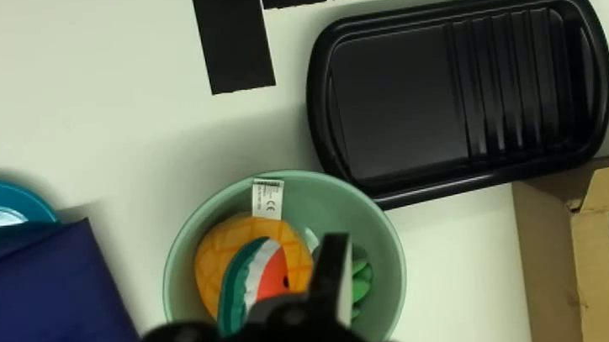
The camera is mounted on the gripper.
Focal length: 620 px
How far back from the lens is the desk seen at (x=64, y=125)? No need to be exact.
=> Approximately 0.49 m.
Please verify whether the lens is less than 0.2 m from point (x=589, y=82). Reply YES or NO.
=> NO
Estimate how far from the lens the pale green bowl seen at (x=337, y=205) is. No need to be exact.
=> About 0.47 m from the camera.
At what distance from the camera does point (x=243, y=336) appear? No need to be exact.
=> Somewhere near 0.12 m.
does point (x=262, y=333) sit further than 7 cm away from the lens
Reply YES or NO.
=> YES
